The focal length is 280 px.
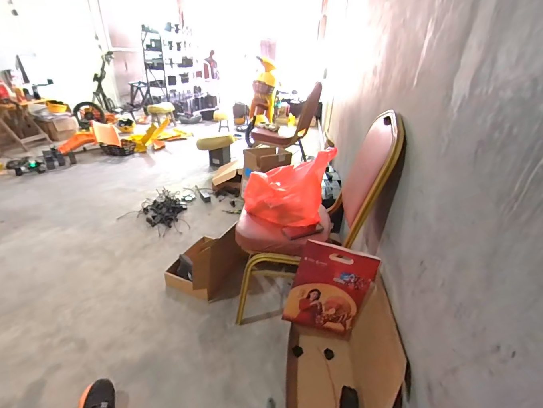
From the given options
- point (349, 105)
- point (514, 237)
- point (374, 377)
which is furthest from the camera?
point (349, 105)

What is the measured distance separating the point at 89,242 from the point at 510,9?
2.11 metres

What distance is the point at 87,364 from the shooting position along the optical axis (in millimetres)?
1076

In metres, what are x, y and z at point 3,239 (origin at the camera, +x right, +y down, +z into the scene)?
(-1.663, 0.217, 1.718)

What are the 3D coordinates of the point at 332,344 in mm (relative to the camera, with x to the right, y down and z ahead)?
(256, 585, 1156)

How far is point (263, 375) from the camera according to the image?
1051 mm

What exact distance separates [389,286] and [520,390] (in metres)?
0.52

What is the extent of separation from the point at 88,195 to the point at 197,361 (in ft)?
6.21

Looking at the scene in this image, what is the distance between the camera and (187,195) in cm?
236.4

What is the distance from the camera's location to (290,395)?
1011 millimetres

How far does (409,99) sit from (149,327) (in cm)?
138.6

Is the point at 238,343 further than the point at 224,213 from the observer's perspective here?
No

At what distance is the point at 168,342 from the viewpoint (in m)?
1.18

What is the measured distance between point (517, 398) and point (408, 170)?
62.6 centimetres

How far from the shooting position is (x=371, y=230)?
3.725ft

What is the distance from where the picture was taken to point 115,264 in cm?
158.6

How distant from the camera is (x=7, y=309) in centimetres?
127.0

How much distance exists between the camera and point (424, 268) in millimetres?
671

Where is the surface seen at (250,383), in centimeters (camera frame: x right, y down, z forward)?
(-7.8, 66.6, 103.1)

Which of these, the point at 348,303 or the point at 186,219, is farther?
the point at 186,219

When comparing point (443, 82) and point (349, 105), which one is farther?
point (349, 105)

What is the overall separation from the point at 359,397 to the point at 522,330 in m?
0.75

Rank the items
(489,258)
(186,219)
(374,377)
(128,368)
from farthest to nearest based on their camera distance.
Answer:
(186,219), (128,368), (374,377), (489,258)
